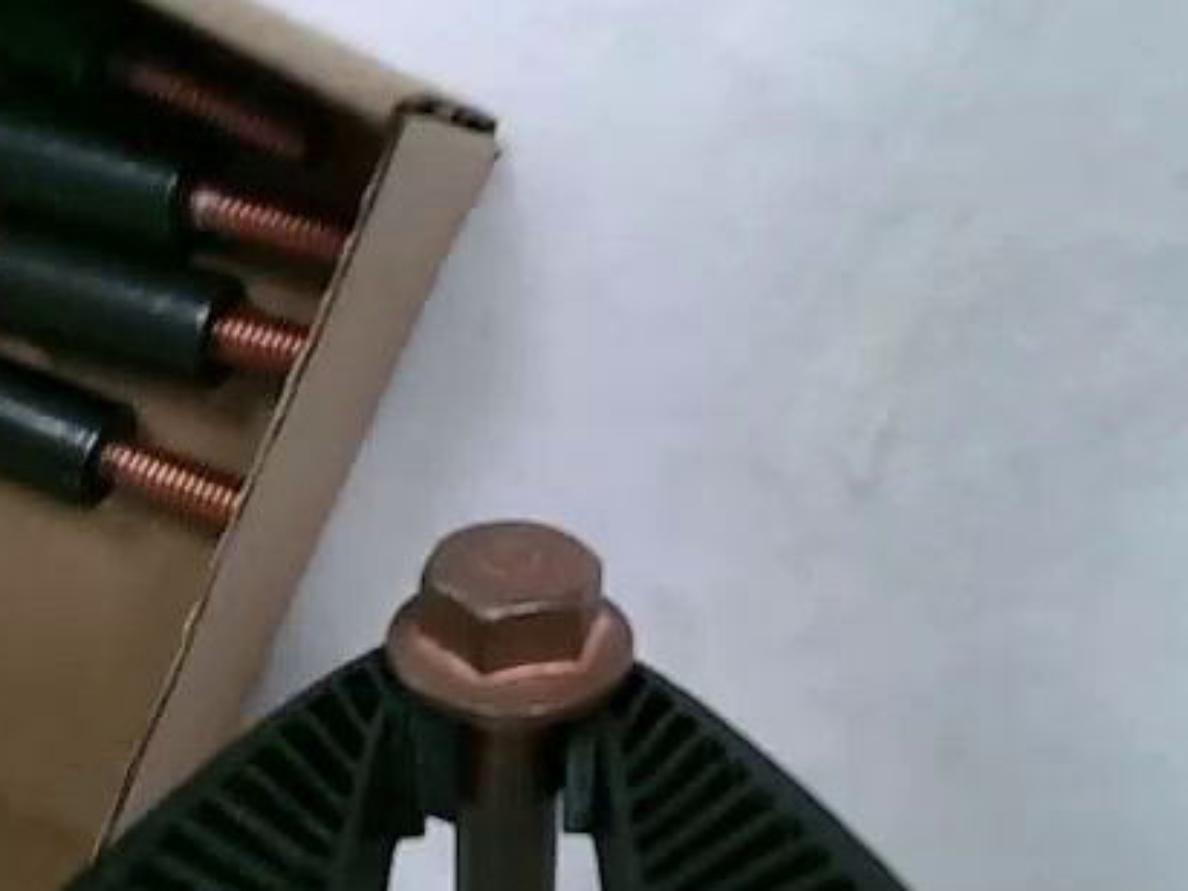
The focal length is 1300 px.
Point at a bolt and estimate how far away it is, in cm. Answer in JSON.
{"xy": [15, 420], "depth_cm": 21.1}
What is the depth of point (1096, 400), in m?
0.20
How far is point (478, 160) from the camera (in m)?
0.20
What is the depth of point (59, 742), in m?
0.23
